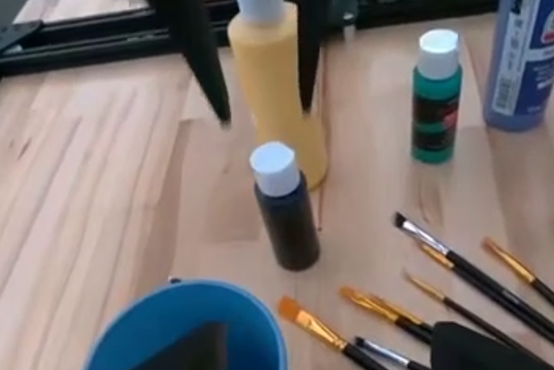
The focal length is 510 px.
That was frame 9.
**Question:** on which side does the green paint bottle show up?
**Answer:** Right.

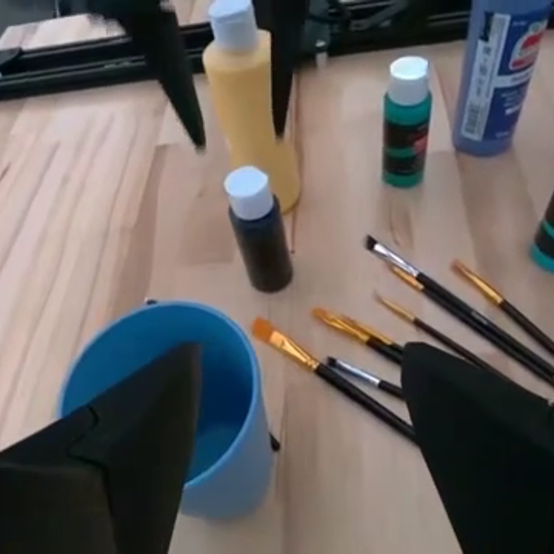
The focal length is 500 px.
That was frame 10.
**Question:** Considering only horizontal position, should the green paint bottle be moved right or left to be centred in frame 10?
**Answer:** Left.

